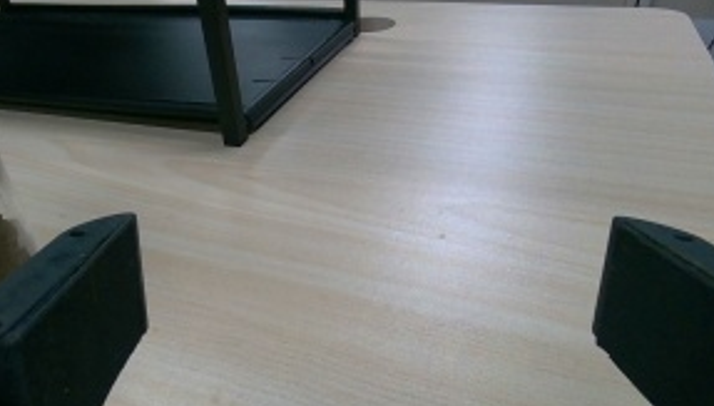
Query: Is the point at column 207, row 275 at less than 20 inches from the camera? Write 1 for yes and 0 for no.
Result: 1
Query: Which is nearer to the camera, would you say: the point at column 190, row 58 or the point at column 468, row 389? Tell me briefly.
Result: the point at column 468, row 389
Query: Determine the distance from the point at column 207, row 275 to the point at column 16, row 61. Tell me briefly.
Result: About 13.8 inches, straight-line.
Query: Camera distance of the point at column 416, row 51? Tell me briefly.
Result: 18.4 inches from the camera.
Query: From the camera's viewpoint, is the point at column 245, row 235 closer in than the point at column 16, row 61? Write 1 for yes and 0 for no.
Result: 1
